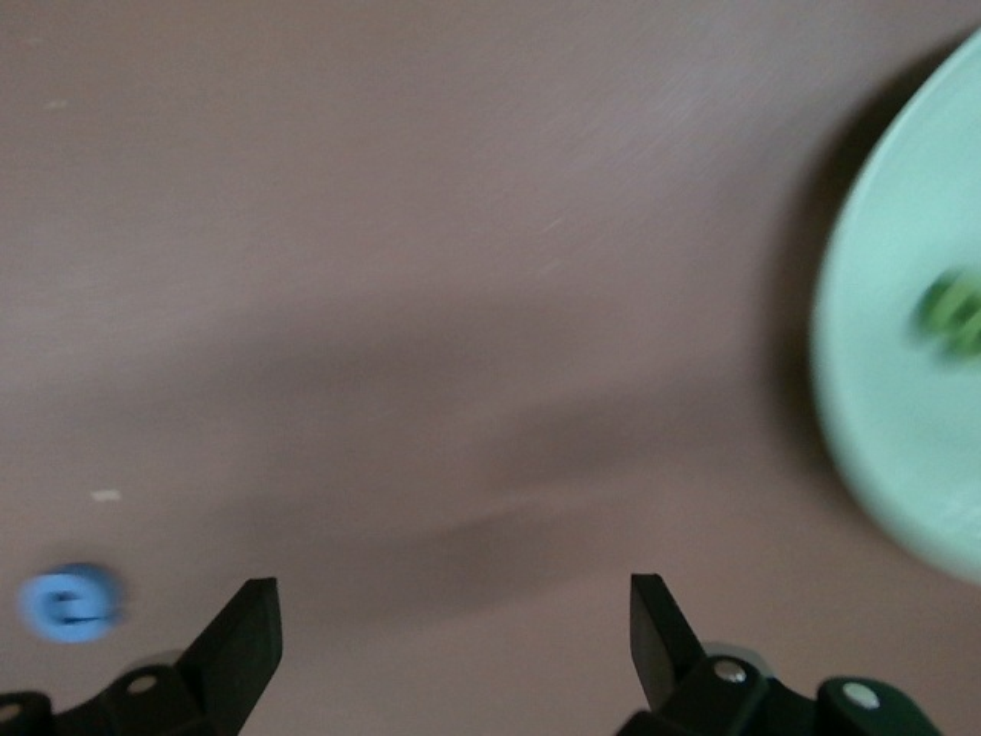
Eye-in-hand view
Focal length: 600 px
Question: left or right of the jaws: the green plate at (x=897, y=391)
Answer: Right.

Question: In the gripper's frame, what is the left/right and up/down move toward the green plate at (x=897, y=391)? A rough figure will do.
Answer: 15 cm right, 5 cm up.

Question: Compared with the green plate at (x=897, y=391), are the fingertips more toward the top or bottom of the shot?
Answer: Bottom.

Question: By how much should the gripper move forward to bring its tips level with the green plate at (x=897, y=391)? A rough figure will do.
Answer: Approximately 5 cm.

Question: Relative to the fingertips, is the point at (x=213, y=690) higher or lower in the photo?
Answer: Lower.

